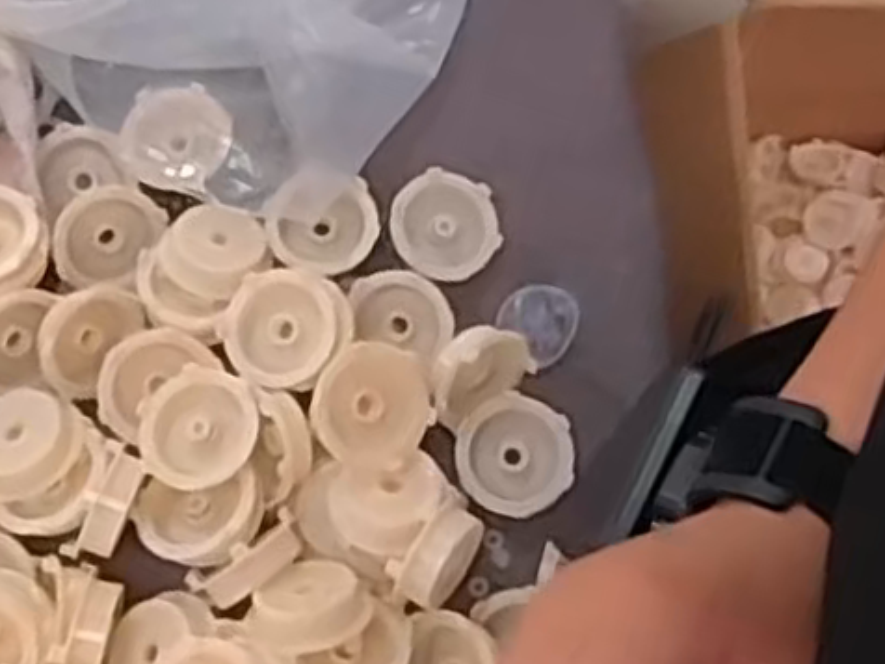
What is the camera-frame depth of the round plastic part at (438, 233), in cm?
62.4
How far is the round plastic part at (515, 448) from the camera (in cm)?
58.5
